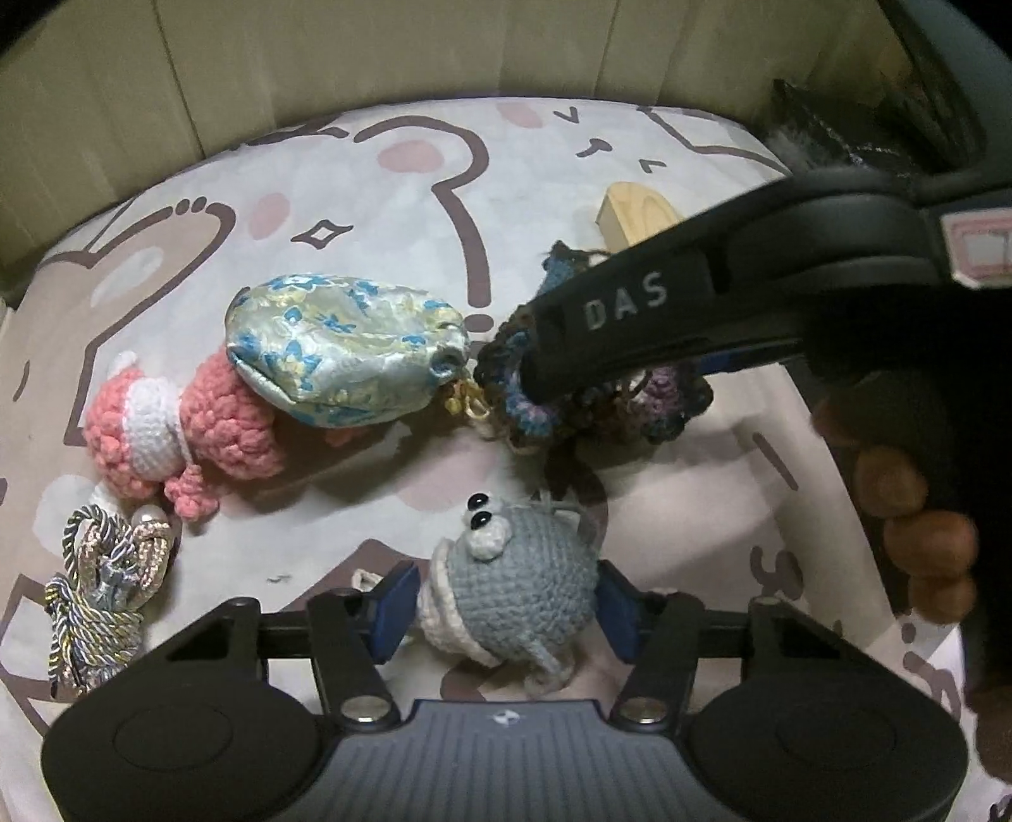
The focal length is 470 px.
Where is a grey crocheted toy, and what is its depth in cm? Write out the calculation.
Pixel: (507, 592)
Opposite edges: (433, 555), (593, 614)
Size in pixels = sqrt((593 - 433)^2 + (614 - 555)^2) = 171 px
True size: about 5.0 cm
Depth = focal length * true size / size in pixels = 470 * 5.0 / 171 = 13.7 cm
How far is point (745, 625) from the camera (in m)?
0.088
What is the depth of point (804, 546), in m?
0.191
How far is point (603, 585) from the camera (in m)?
0.126
